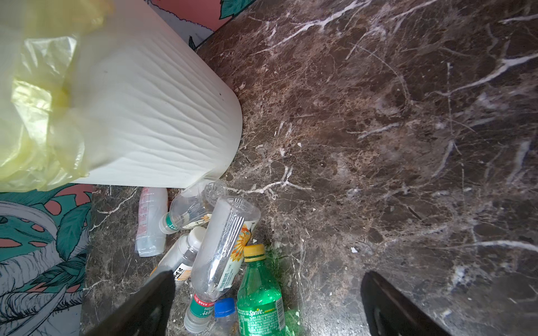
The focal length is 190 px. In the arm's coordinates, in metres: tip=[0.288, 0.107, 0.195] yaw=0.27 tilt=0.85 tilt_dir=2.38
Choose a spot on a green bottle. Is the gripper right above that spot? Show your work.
Green bottle: pixel (260, 307)
Where the gripper would land: (337, 244)
Gap right in the picture ~ -0.084 m
Gap up in the picture ~ -0.069 m
Picture right, in the arm's axes = (cos(yaw), sin(yaw)) = (cos(0.27), sin(0.27)) = (0.964, 0.267)
Picture up, in the arm's axes = (-sin(yaw), cos(yaw)) = (-0.267, 0.964)
Move = gap right * picture right + gap up * picture up = -0.084 * (0.964, 0.267) + (-0.069) * (-0.267, 0.964) = (-0.063, -0.089) m
New position = tip + move = (0.288, 0.107) + (-0.063, -0.089) = (0.225, 0.018) m
Distance to move = sqrt((-0.063)**2 + (-0.089)**2) = 0.109 m
Lined up (within 0.02 m)? 0.109 >= 0.02, so no
